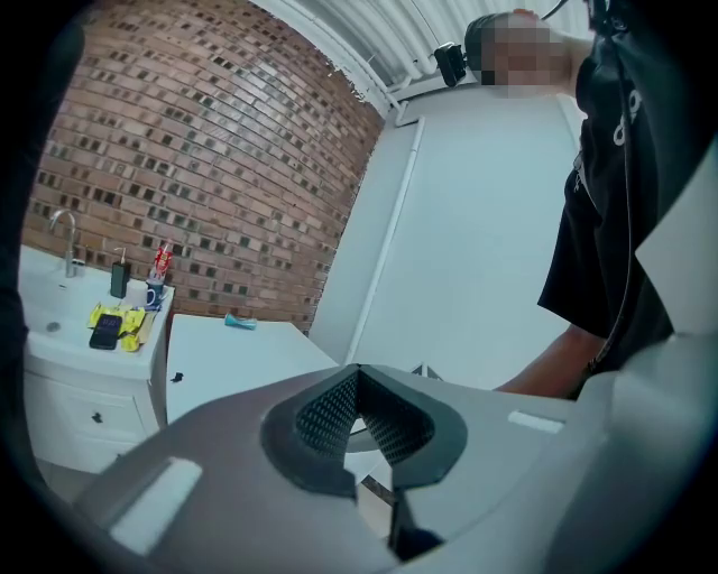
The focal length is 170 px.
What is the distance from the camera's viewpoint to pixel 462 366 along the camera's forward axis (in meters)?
0.571

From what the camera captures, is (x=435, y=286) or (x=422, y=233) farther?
(x=422, y=233)

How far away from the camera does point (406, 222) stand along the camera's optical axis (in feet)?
2.803

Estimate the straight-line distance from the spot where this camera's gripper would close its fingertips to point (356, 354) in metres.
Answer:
0.852

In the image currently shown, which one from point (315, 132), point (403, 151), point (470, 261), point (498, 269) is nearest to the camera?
point (498, 269)

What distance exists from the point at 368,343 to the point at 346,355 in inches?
6.97

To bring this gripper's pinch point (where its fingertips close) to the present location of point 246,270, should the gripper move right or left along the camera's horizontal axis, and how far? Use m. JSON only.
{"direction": "left", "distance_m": 0.583}

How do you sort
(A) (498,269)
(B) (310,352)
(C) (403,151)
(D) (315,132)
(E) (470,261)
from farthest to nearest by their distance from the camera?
(C) (403,151)
(D) (315,132)
(B) (310,352)
(E) (470,261)
(A) (498,269)

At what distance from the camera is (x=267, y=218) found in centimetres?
77.5

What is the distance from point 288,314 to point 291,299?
9.9cm

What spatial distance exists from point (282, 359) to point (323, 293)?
0.632 meters

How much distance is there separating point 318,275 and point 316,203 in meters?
0.456

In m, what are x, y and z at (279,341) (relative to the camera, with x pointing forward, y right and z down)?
(0.696, -0.355, 0.257)

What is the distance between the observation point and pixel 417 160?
87.4 centimetres

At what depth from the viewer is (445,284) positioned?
26.77 inches

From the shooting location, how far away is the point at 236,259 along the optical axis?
2.356 ft

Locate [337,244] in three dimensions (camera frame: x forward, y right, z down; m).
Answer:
(1.150, -0.153, -0.272)

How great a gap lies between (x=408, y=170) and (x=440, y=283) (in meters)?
0.701

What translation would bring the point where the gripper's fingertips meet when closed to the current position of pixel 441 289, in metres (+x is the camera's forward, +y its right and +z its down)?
(0.579, 0.347, -0.028)

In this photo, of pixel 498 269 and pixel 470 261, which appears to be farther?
pixel 470 261

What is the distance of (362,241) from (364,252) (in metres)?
0.077

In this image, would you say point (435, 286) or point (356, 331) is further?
point (356, 331)

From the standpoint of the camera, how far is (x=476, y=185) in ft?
2.126

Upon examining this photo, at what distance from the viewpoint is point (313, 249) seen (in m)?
1.027

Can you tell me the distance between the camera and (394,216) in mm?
888

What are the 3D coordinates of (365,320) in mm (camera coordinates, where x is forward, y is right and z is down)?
(890, 32, 193)

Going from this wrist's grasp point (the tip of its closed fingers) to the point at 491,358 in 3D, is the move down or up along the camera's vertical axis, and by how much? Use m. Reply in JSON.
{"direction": "down", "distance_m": 0.226}
